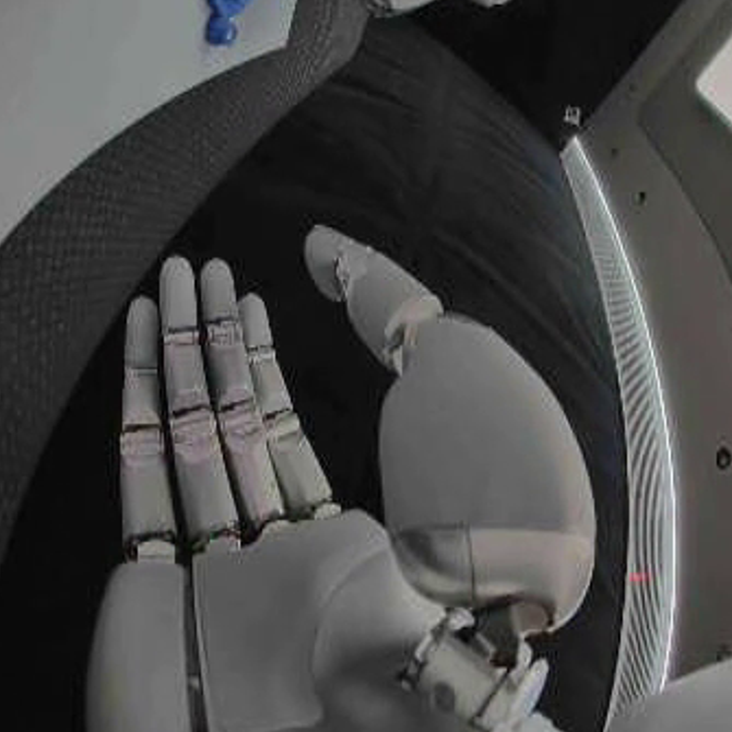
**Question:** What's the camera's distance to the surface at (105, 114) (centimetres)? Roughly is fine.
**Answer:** 10

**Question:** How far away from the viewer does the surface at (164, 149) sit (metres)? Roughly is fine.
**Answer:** 0.18

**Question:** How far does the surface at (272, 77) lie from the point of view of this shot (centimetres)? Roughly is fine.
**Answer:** 29

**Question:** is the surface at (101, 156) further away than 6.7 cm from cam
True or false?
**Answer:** True

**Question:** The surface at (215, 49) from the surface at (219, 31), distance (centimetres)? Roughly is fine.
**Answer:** 3

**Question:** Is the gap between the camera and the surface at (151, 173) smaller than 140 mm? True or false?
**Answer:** False

